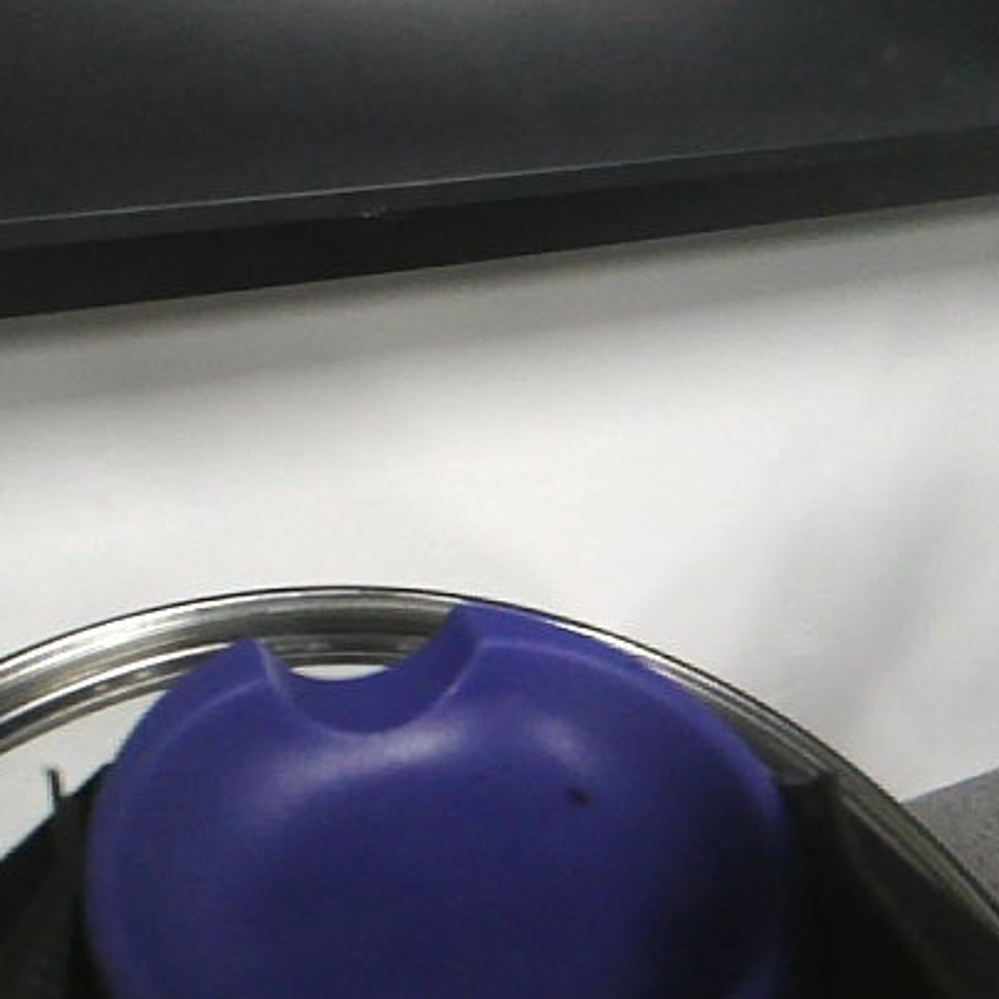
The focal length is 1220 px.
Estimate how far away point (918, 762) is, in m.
0.56
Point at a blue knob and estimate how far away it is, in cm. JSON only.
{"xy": [443, 903], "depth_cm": 9.6}
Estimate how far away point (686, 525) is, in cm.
44.5
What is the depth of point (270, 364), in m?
0.35
